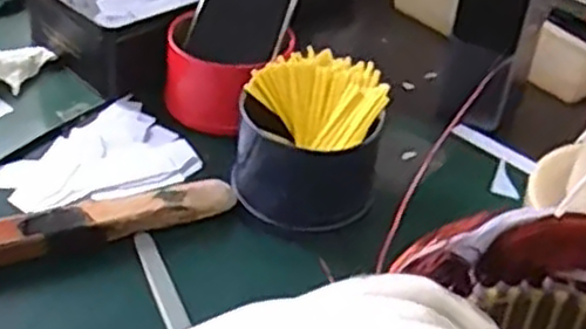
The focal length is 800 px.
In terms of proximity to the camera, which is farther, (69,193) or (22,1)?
(22,1)

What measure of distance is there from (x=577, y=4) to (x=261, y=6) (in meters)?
0.303

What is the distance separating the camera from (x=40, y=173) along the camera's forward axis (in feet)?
1.910

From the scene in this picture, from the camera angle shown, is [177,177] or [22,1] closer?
[177,177]

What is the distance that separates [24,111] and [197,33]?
15.8cm

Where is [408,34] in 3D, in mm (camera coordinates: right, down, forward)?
(110, -127, 802)

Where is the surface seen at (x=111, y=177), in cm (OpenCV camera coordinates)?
(-13.4, 1.0, 58.5)

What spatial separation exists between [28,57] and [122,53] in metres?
0.101

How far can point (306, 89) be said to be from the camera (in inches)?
22.72

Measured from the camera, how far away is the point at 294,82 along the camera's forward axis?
0.577 metres

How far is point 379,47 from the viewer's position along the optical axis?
31.51 inches

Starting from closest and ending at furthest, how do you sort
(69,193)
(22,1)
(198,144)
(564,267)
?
(564,267), (69,193), (198,144), (22,1)

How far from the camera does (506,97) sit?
68.1 cm

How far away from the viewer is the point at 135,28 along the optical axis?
2.100ft

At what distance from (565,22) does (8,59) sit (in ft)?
1.682

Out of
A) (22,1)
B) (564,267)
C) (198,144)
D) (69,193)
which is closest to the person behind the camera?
(564,267)

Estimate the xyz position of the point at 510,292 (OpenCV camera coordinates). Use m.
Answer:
(0.084, 0.050, 0.337)

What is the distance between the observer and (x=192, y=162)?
0.610 m

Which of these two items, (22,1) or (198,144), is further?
(22,1)

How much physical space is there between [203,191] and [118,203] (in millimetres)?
61

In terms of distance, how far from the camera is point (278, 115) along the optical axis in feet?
1.890

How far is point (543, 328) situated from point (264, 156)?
24.3cm

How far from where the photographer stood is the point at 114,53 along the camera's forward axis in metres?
0.639
